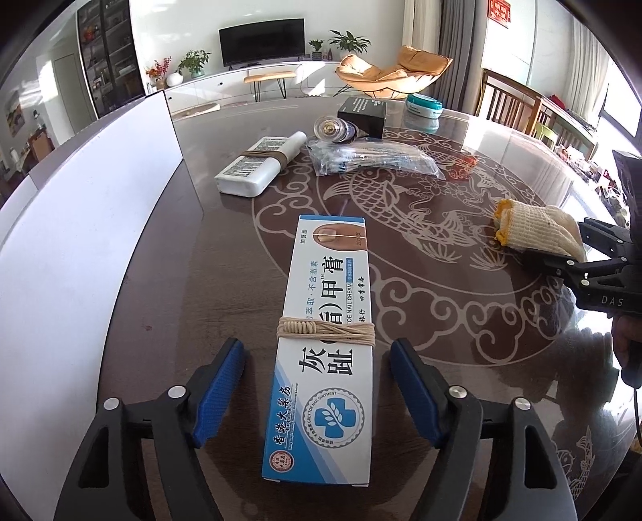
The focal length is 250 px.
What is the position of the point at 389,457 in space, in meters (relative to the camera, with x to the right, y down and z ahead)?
(0.038, 0.090, 0.096)

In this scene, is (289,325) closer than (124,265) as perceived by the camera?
Yes

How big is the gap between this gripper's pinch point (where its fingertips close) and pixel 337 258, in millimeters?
47

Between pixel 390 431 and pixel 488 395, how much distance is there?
6.6 centimetres

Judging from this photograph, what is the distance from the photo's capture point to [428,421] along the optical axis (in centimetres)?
6.6

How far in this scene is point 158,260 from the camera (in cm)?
17.1

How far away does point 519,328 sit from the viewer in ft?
0.429

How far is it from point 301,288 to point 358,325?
1.31 inches

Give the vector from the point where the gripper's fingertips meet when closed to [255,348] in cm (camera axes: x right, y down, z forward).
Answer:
(-3.3, 0.5, 0.2)

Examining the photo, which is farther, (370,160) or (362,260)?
(370,160)

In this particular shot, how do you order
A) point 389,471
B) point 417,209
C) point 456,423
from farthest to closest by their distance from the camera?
point 417,209, point 389,471, point 456,423

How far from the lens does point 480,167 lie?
0.263m

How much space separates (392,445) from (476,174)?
31.4 centimetres

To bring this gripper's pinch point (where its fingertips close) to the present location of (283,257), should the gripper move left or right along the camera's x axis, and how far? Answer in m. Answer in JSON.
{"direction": "left", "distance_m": 0.021}

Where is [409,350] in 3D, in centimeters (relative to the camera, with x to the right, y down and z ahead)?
(4.3, 3.3, 10.4)

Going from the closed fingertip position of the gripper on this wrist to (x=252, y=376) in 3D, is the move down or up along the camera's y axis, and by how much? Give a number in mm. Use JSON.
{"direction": "down", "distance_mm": 19}

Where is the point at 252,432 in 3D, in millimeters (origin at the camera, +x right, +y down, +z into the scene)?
(-31, 78, 105)

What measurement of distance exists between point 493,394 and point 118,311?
263mm

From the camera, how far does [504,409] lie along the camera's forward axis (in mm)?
60

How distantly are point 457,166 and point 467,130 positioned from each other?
0.716 ft

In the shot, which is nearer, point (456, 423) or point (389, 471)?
point (456, 423)

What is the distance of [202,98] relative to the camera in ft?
6.573

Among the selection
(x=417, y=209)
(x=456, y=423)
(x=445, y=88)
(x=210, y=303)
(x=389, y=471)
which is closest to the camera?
(x=456, y=423)

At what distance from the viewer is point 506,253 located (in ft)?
0.562

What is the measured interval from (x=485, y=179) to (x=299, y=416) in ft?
1.076

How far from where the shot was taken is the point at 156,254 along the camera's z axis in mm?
175

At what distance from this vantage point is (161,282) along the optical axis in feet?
0.522
